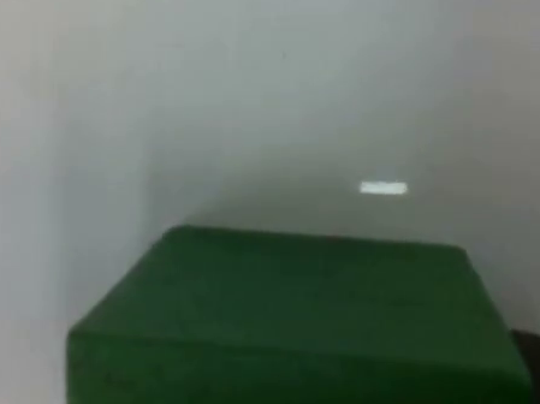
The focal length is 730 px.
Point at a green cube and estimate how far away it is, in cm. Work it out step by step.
Location: (297, 346)
Opposite edges: (67, 340), (511, 340)
Size in the image = 511 - 67 = 444 px
Physical size: about 5.4 cm
Distance from the camera = focal length * physical size / size in the image = 730 * 5.4 / 444 = 8.9 cm
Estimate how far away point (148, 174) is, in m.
0.13
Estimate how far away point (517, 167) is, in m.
0.12
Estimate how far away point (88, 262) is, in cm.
13.4
